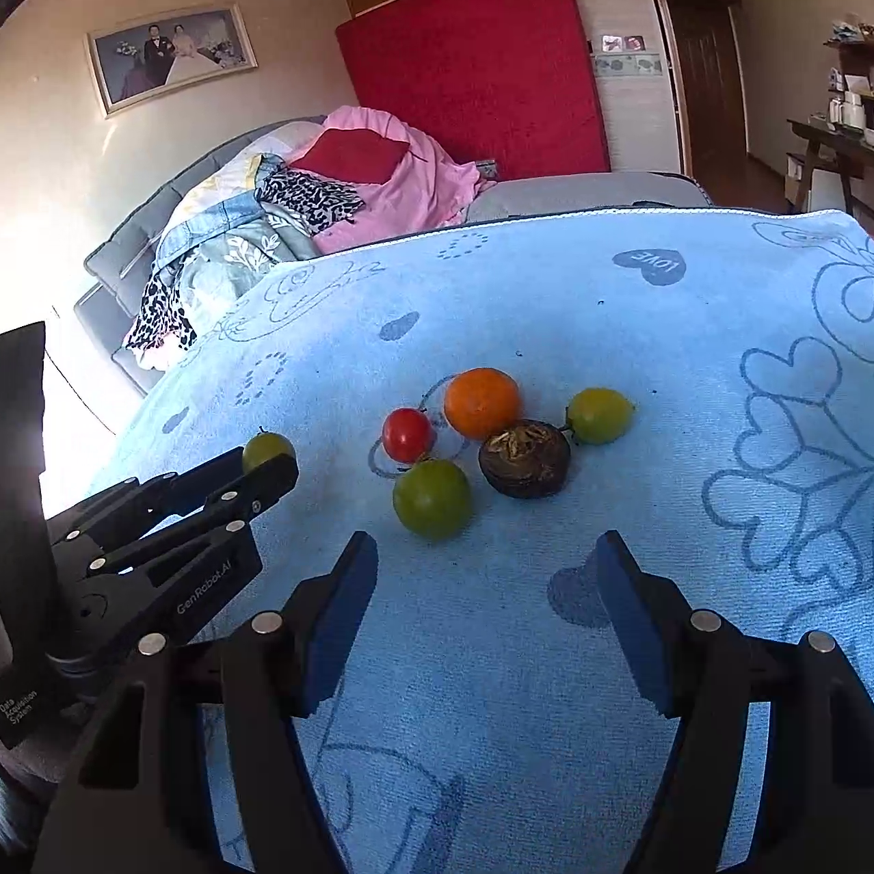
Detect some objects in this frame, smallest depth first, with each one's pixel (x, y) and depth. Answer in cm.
1. dark brown mushroom: [528, 459]; 18.0 cm
2. orange fruit: [479, 403]; 20.4 cm
3. red cherry tomato: [407, 435]; 20.9 cm
4. red pillow: [355, 155]; 142.9 cm
5. pink blanket: [427, 190]; 153.2 cm

